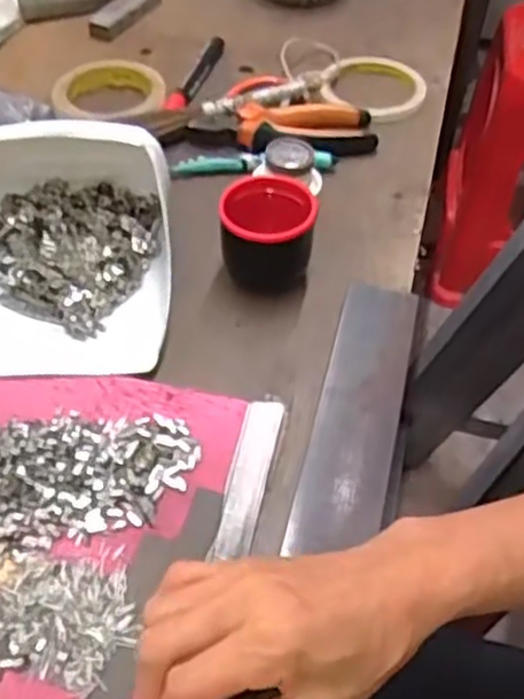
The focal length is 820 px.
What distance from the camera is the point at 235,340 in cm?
54.5

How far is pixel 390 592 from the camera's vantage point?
350 mm

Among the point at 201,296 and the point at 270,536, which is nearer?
the point at 270,536

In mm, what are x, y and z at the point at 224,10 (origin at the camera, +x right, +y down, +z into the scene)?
(-38, -342, 809)

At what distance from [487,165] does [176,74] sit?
0.747 meters

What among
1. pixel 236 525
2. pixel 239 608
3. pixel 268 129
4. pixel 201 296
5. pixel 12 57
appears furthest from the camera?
pixel 12 57

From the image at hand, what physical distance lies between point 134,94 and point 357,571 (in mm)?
524

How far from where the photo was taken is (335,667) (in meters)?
0.334

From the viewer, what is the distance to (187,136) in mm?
672

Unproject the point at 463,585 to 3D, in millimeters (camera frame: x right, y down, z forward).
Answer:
(88, 102, 361)

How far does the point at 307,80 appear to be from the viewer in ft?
2.326

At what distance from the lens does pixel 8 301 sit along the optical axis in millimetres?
545

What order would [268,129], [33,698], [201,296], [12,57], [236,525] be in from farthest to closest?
1. [12,57]
2. [268,129]
3. [201,296]
4. [236,525]
5. [33,698]

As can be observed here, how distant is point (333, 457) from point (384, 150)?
0.995ft

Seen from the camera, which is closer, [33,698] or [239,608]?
[239,608]

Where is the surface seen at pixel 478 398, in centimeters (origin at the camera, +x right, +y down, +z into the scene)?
(28.9, 6.4, 109.6)

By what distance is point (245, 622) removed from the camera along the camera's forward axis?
329mm

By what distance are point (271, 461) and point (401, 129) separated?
1.181 feet

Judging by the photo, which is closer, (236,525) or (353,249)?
(236,525)

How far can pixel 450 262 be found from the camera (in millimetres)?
1481

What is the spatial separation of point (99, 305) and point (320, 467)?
0.182 m

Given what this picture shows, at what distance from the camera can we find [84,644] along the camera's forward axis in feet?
1.298

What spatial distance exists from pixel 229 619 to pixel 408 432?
0.865m
